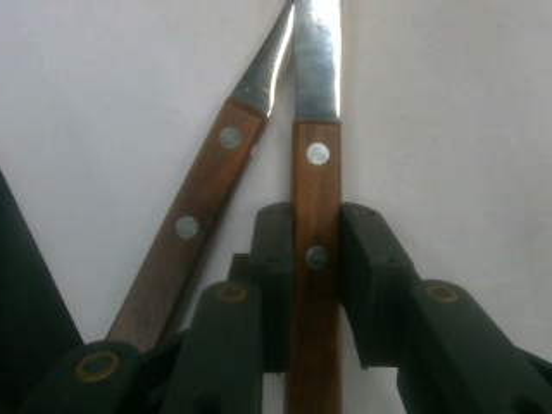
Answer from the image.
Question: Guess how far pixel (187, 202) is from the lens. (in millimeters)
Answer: 104

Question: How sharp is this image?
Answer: The image is somewhat soft and grainy, though the main objects are still easy to make out.

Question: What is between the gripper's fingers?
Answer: A riveted wooden handle

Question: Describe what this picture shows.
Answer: A dark gripper is positioned around the wooden handle of a metal utensil, with a second wooden-handled utensil lying at an angle beside it on a pale surface.

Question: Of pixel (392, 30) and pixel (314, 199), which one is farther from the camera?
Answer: pixel (392, 30)

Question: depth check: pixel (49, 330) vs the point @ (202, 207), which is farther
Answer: pixel (49, 330)

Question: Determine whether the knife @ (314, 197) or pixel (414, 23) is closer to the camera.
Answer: knife @ (314, 197)

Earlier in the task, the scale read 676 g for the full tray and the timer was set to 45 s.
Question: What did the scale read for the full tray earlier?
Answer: 676 g

